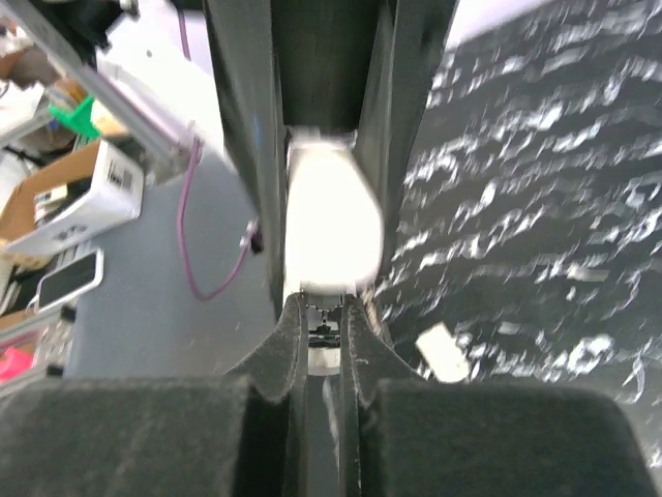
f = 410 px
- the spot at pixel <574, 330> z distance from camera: 39.8cm
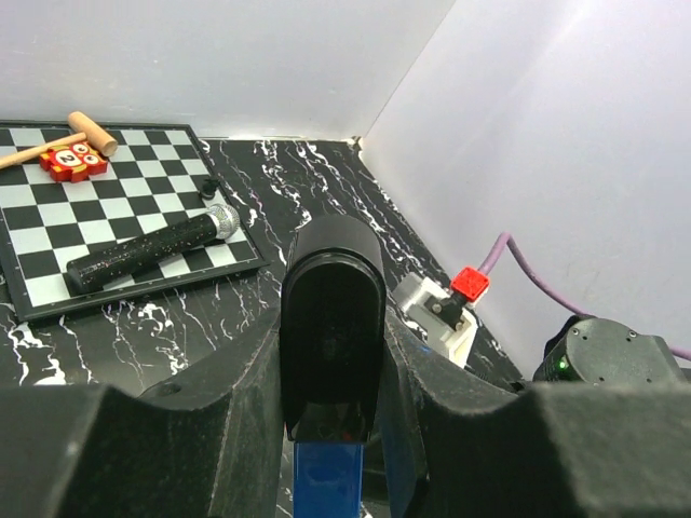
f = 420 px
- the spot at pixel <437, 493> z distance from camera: 6.4cm
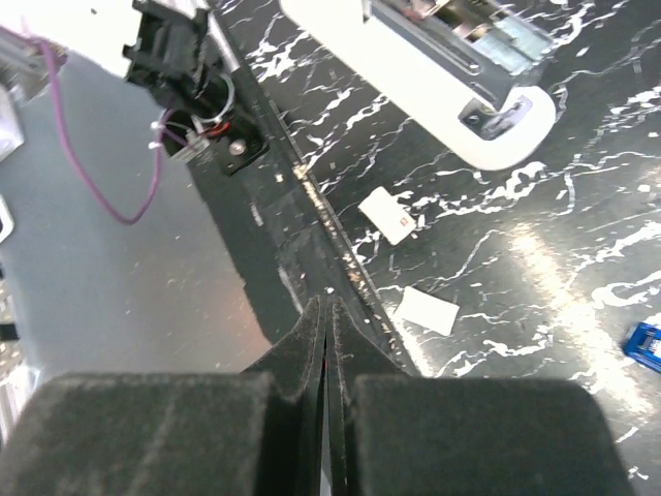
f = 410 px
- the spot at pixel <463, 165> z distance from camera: 41.2cm
